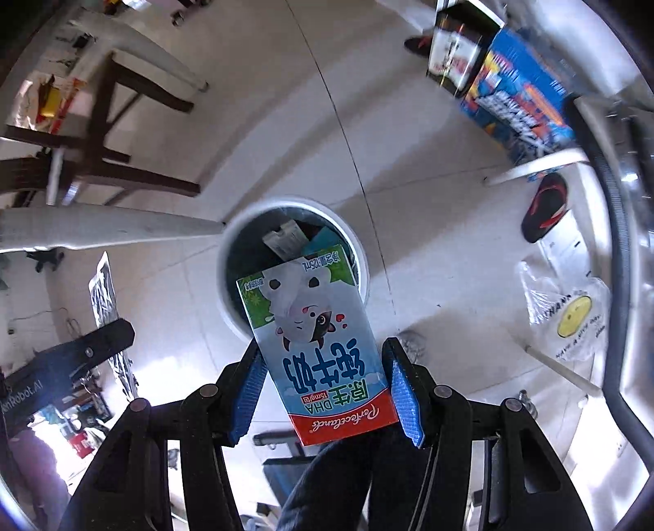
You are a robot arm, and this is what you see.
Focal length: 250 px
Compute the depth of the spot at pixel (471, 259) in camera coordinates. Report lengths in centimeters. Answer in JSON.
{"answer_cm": 55.3}
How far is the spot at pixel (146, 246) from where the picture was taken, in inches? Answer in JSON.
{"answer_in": 30.3}
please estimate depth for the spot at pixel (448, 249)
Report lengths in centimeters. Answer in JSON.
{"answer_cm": 56.4}
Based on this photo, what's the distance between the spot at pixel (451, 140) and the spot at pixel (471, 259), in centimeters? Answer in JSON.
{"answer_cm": 31.3}
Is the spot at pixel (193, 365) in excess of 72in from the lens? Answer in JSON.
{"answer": false}
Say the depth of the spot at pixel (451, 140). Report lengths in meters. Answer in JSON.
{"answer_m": 0.523}
